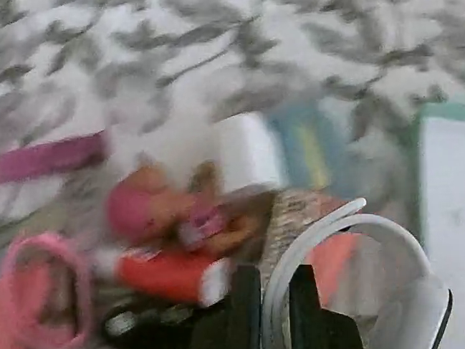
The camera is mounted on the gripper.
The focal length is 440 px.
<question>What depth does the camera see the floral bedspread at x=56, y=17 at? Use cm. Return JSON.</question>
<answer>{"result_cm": 30.4}</answer>
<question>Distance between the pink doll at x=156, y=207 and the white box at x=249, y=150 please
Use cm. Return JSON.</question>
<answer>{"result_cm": 5.5}</answer>
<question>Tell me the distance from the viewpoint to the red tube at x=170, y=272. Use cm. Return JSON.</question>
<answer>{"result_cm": 20.0}</answer>
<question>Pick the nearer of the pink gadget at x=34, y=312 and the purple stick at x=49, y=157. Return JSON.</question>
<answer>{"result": "pink gadget"}</answer>
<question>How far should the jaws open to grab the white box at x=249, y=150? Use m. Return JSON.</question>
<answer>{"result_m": 0.038}</answer>
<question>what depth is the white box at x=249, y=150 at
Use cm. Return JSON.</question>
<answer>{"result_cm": 22.2}</answer>
